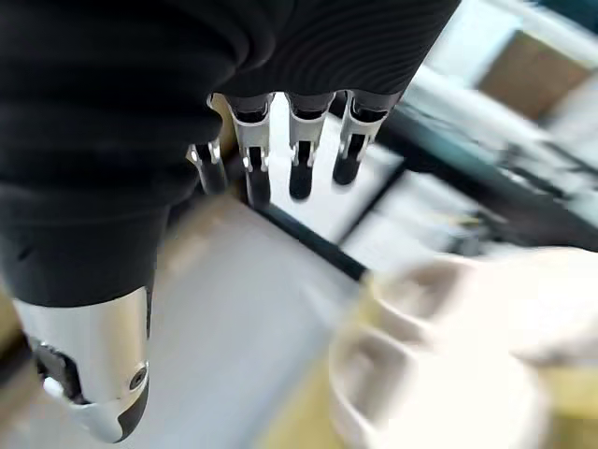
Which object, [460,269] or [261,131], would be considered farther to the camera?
[460,269]

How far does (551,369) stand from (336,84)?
0.19 metres

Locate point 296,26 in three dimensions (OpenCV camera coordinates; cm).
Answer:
(0.3, -4.8, 6.7)

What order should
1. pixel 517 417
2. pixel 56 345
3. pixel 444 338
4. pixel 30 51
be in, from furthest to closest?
pixel 444 338 > pixel 517 417 > pixel 56 345 > pixel 30 51

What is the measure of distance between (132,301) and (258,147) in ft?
0.37

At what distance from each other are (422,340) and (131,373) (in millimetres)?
177

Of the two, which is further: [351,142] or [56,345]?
[351,142]

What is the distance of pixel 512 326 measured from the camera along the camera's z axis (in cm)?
18.6

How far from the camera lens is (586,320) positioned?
172mm

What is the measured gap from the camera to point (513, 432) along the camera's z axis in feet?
0.37

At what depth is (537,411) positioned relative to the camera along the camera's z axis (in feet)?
0.37

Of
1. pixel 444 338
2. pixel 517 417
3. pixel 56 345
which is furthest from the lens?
pixel 444 338

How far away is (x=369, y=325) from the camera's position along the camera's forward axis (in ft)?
0.69

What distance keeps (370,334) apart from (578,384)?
110mm

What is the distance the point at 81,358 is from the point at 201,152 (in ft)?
0.36

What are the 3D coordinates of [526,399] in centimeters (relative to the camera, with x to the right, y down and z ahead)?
(9.5, 6.3, 11.5)

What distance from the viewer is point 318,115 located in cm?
14.4

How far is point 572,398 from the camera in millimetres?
137

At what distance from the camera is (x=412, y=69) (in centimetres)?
8.8

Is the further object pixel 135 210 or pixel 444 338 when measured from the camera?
pixel 444 338

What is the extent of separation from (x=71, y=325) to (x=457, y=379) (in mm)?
196

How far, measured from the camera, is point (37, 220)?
54 mm

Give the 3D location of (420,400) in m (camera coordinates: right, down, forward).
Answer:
(0.079, 0.094, 0.173)
